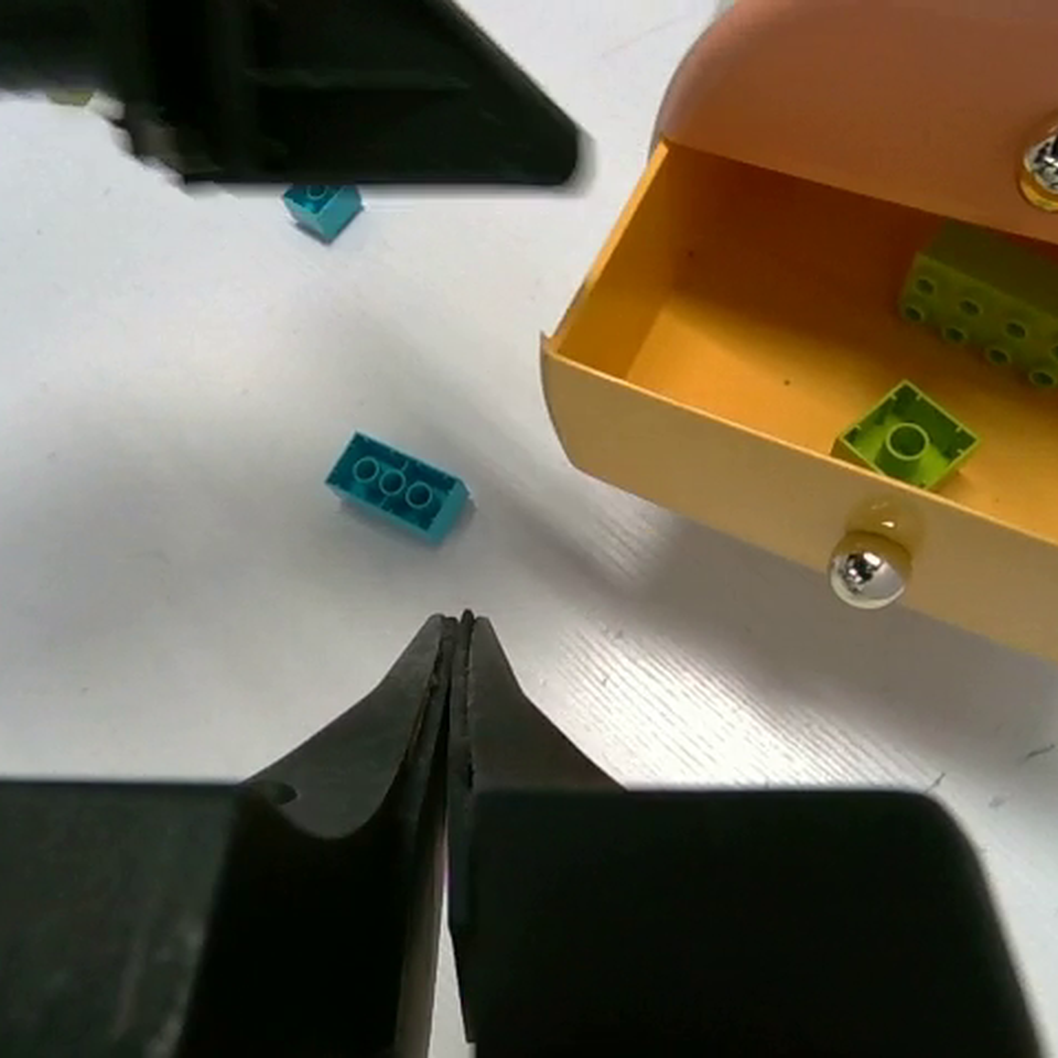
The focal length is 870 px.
Which object has the smaller footprint in reality, the cyan lego at (404, 490) or the round knob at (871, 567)?
Answer:
The round knob
Is the round knob to the left or right of the cyan lego at (404, 490) in the image?
Answer:
Right
With respect to the camera, is the cyan lego at (404, 490) moved farther or closer when it's brought to the round knob?
Answer:
Closer
